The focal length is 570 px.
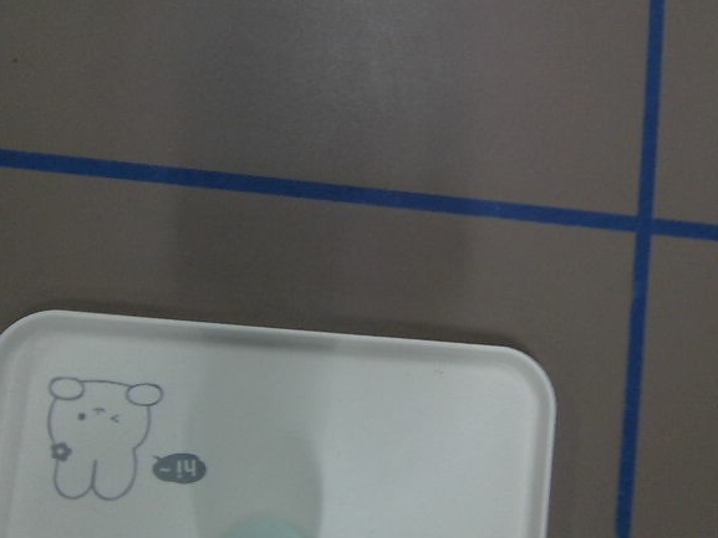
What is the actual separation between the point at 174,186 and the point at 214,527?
7.53 inches

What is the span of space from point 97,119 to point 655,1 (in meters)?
0.35

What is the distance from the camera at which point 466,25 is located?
35.1 centimetres

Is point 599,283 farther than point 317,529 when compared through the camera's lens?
Yes

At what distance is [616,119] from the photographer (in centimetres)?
35.4

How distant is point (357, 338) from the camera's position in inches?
12.87

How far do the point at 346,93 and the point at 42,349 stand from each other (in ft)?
0.73

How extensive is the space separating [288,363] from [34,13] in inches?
9.88

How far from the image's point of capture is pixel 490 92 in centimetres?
34.9

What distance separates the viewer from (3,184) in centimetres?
32.3

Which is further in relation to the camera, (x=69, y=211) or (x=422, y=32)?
(x=422, y=32)

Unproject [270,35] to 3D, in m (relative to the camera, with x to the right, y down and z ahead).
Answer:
(-0.053, -0.140, 0.341)

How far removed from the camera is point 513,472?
0.33 meters

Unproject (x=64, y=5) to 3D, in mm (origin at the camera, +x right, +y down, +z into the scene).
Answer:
(-172, -154, 332)

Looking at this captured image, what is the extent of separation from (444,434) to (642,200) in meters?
0.19

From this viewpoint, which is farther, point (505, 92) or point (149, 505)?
point (505, 92)

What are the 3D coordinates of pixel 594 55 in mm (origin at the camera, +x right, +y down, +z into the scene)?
(148, -134, 356)

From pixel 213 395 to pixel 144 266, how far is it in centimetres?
8.3

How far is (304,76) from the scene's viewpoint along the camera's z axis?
34.1cm

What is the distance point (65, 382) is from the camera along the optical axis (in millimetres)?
316

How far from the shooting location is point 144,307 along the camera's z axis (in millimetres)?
325
